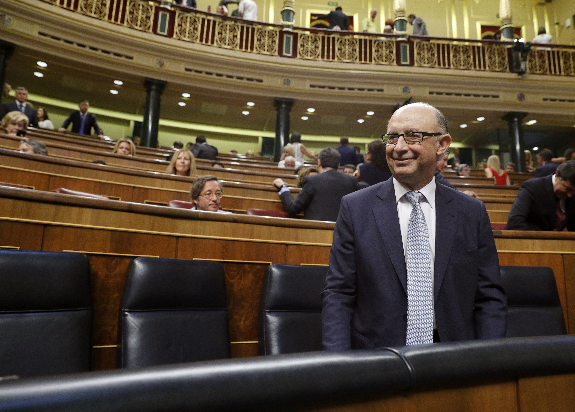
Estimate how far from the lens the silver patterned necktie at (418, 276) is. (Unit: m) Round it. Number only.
1.44
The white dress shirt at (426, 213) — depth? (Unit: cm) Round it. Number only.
155
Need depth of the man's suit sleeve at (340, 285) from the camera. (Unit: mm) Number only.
1491
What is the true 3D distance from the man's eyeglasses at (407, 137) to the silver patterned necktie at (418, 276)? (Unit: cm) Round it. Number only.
40
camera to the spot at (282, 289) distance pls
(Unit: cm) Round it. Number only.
184
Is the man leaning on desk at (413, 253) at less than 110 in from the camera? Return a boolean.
true
